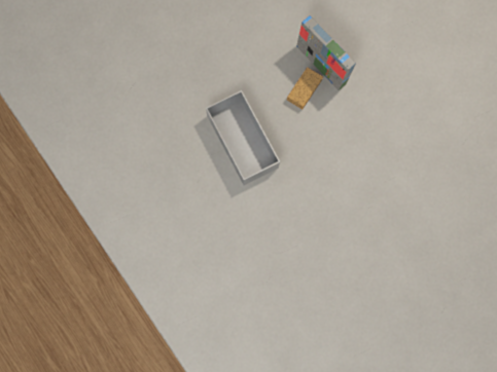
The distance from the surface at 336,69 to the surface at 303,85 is 60 mm.
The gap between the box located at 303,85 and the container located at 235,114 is 62 mm.
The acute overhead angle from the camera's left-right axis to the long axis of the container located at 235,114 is 63°.
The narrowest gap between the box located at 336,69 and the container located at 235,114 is 123 mm.
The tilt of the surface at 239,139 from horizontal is 0°.
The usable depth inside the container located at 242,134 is 34 mm.
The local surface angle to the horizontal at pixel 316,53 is 90°.
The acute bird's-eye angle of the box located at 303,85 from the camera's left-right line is 57°.
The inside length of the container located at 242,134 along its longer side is 122 mm.
